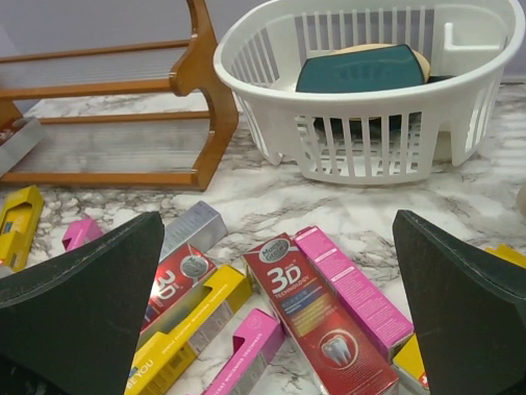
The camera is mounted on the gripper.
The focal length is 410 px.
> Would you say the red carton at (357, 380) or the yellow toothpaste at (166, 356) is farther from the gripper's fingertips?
The yellow toothpaste
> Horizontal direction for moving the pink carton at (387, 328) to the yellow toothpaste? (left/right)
Left
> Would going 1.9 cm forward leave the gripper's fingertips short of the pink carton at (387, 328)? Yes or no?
Yes
